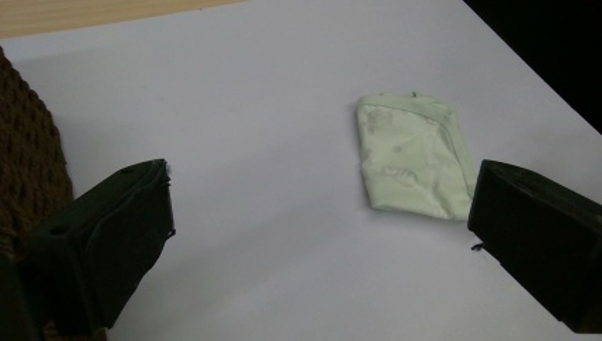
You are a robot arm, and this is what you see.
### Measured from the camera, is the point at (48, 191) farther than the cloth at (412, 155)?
No.

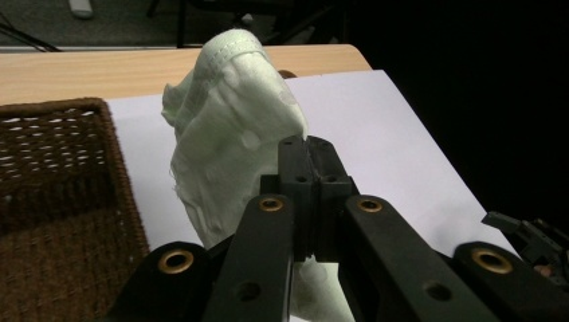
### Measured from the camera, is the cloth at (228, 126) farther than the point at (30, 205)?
No.

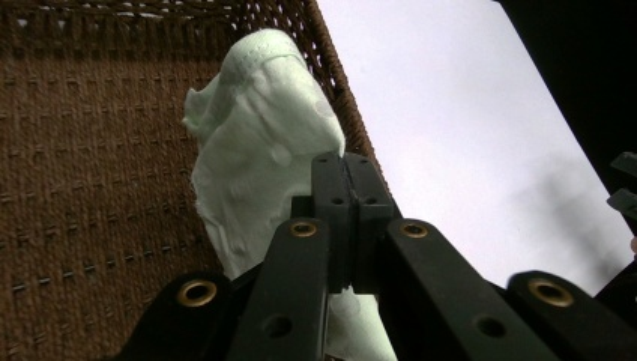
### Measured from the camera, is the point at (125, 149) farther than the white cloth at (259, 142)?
Yes.

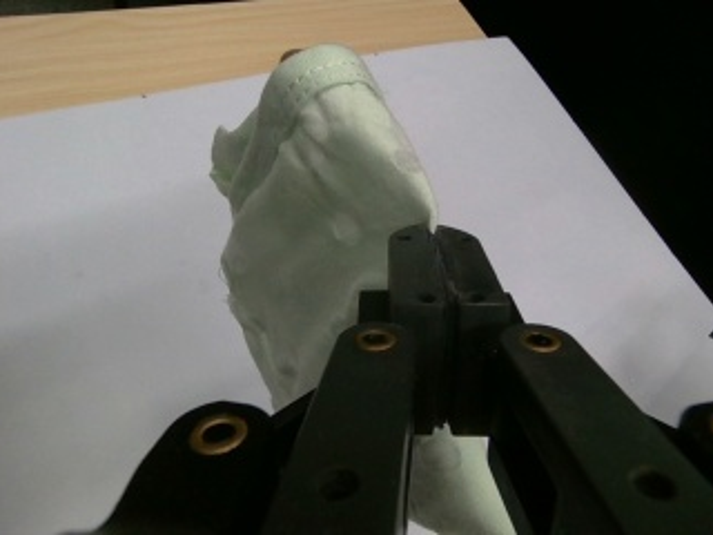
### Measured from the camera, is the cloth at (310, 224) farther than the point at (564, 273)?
No.

